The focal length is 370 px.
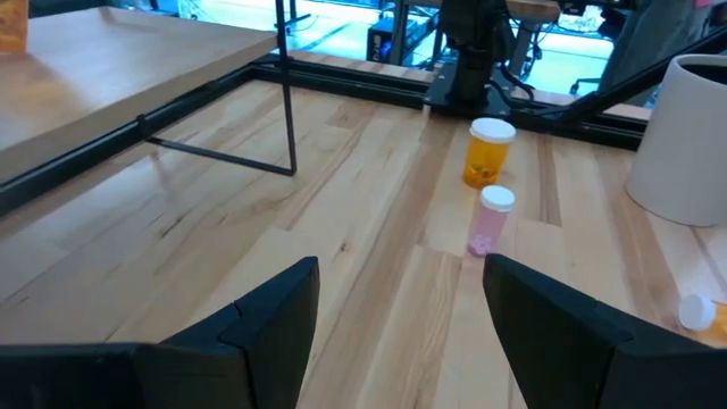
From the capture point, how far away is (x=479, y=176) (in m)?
0.41

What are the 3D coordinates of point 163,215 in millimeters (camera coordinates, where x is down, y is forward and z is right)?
(7, 346, -193)

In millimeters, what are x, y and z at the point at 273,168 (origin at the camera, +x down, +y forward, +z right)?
(-44, 414, -106)

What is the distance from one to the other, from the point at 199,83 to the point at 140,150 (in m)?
0.24

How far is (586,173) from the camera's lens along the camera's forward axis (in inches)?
17.72

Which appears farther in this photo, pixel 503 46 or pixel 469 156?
pixel 503 46

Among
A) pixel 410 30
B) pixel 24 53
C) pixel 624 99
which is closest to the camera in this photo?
pixel 24 53

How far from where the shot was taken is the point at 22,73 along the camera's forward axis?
216 millimetres

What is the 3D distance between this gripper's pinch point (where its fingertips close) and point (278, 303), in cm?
4.5

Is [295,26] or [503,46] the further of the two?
[295,26]

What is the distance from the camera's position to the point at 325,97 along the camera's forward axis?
0.59 metres

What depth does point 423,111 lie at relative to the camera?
563 mm

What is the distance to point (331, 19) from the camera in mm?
3861

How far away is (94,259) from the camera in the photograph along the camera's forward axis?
298 mm

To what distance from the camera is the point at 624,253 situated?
0.34 metres

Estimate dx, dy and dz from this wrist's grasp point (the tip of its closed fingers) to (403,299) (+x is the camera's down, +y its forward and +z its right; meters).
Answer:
(0.052, 0.175, 0.018)

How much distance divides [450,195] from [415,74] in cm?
35.9

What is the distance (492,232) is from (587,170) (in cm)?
23.3

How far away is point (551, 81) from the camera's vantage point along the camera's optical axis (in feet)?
9.73

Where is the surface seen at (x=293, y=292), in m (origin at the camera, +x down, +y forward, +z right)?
(0.019, 0.081, -0.016)

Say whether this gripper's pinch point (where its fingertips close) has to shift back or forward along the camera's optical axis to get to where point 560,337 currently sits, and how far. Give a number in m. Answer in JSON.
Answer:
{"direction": "back", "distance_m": 0.039}

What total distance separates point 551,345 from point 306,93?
58.2 centimetres

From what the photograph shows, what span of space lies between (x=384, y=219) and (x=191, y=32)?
0.24m

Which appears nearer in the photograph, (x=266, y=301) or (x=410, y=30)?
(x=266, y=301)

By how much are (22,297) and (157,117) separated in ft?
0.89

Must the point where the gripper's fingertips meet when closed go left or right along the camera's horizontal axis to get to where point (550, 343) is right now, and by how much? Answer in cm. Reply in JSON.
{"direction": "right", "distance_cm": 2.7}

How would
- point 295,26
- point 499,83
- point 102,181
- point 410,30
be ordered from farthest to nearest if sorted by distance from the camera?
point 295,26
point 410,30
point 499,83
point 102,181
